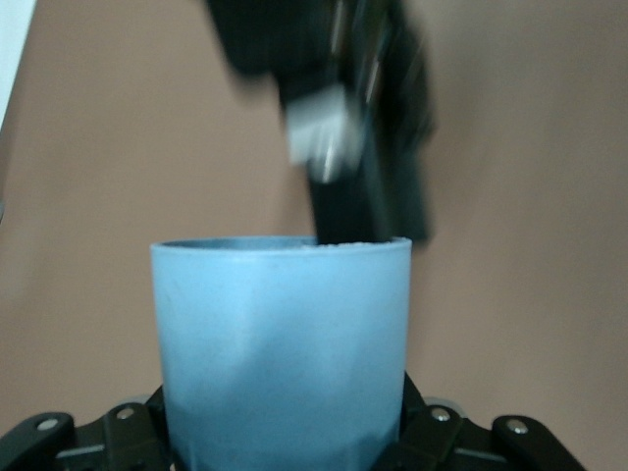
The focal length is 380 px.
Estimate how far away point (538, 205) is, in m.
0.388
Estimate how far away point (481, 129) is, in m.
0.398
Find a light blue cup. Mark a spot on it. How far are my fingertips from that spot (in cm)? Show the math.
Where the fingertips would meet: at (293, 383), depth ≈ 16.4 cm
Light blue cup: at (282, 329), depth ≈ 8.6 cm
Ahead = object depth − fingertip depth = 8.6 − 16.4 = -7.8 cm
Right of the fingertips ≈ 0.2 cm
Down from the fingertips ≈ -4.2 cm
Straight-line distance = √(ahead² + right² + down²) = √((-7.8)² + 0.2² + (-4.2)²) = 8.9 cm
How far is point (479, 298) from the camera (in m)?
0.397
